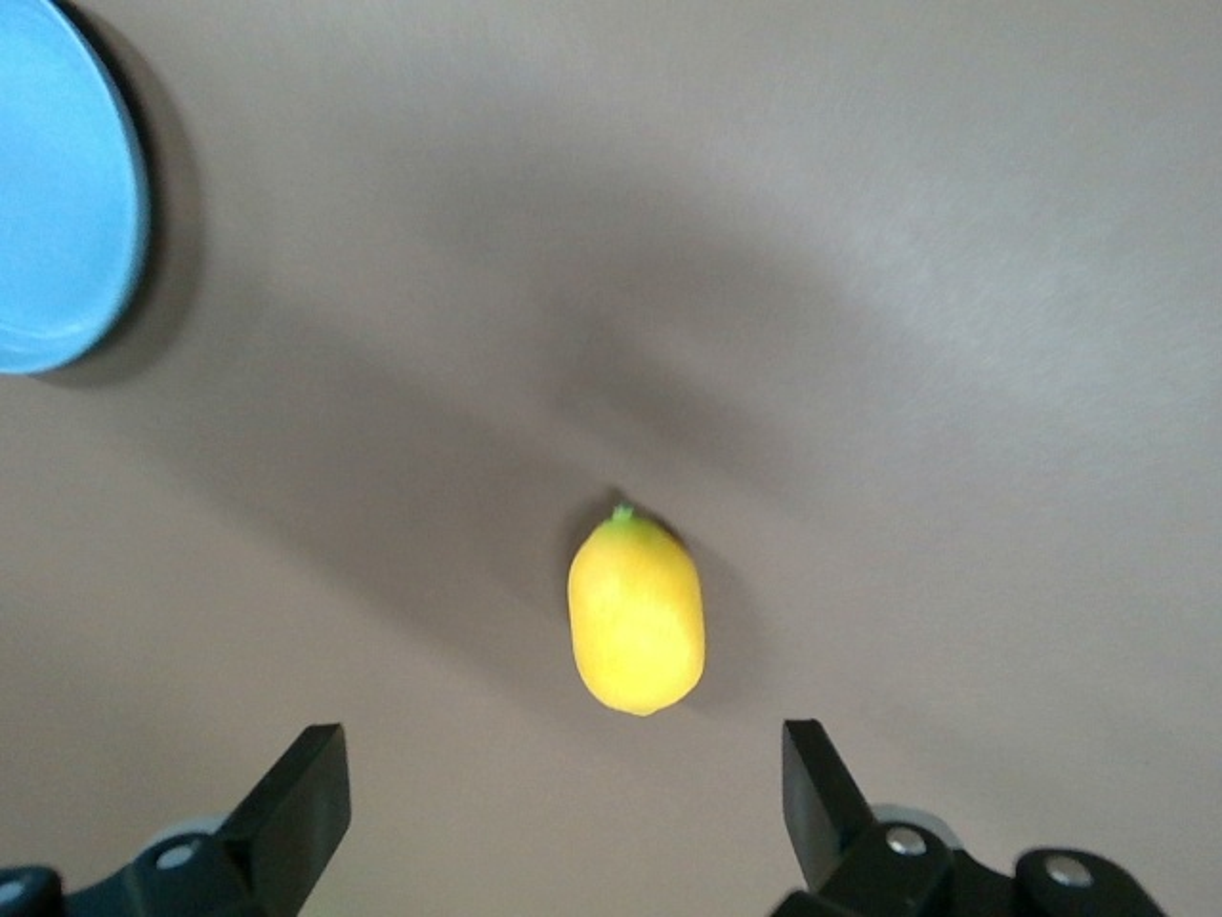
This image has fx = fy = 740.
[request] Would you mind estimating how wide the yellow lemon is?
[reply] roughly 0.055 m
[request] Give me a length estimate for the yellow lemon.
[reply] roughly 0.091 m
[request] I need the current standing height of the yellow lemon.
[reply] roughly 0.058 m
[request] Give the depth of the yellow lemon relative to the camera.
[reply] roughly 0.301 m
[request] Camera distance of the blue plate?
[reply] roughly 0.366 m
